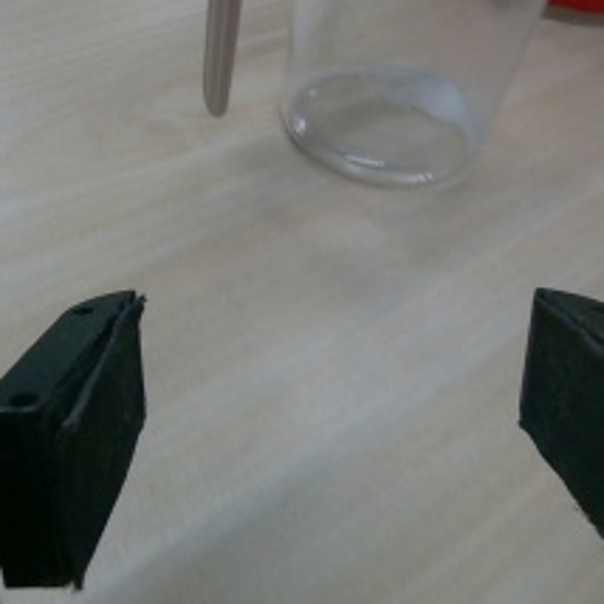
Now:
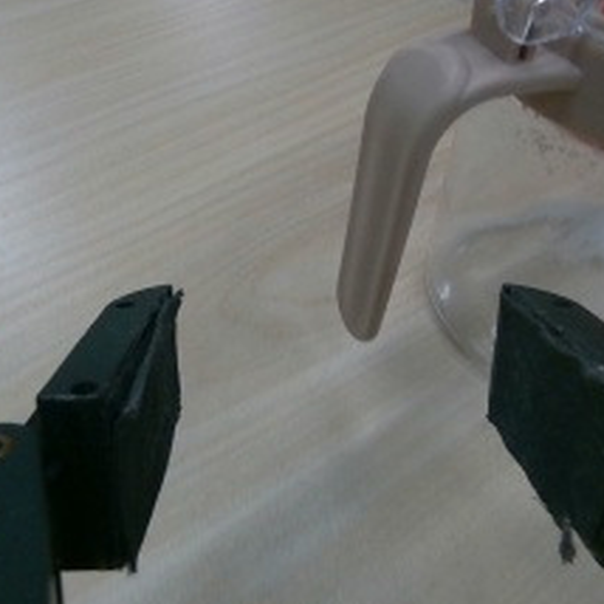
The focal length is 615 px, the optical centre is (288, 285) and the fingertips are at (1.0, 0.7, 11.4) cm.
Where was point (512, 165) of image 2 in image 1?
[348, 18]
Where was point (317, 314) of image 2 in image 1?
[194, 123]
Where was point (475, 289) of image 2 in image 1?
[323, 117]
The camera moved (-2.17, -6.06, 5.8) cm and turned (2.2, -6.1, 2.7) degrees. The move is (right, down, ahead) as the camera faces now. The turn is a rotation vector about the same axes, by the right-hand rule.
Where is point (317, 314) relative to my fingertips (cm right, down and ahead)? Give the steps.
In image 1: (194, 123)
Lens distortion: small
Without the rotation = (194, 123) rotated by (-2.2, 6.1, -2.7) degrees = (254, 153)
Parallax in y = 153 − 314 = -161 px
Pixels from centre = 153 − 285 = -132 px
Depth = (focal length × move down − pixels from centre × move ahead) / parallax = (615 × (-6.06) − (-132) × 5.8) / (-161) = (-3726.9 − (-765.6)) / (-161) = -2961.3 / (-161) = 18.4 cm
Right of the camera = (x − centre x) × depth / focal length = (317 − 288) × 18.4 / 615 = 0.9 cm
Down from the camera = (y − centre y) × depth / focal length = (314 − 285) × 18.4 / 615 = 0.9 cm
Offset = (right, down, depth) − fingertips = (0.9, 0.9, 18.4) − (1.0, 0.7, 11.4) = (-0.1, 0.2, 7.0) cm
Between the fingers? no
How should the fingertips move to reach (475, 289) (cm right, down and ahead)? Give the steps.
In image 1: (323, 117)
Lens distortion: small
Without the rotation = (323, 117) rotated by (-2.2, 6.1, -2.7) degrees = (381, 137)
Parallax in y = 137 − 289 = -152 px
Pixels from centre = 137 − 285 = -148 px
Depth = (focal length × move down − pixels from centre × move ahead) / parallax = (615 × (-6.06) − (-148) × 5.8) / (-152) = (-3726.9 − (-858.4)) / (-152) = -2868.5 / (-152) = 18.9 cm
Right of the camera = (x − centre x) × depth / focal length = (475 − 288) × 18.9 / 615 = 5.7 cm
Down from the camera = (y − centre y) × depth / focal length = (289 − 285) × 18.9 / 615 = 0.1 cm
Offset = (right, down, depth) − fingertips = (5.7, 0.1, 18.9) − (1.0, 0.7, 11.4) = (4.7, -0.6, 7.5) cm
Between the fingers? no
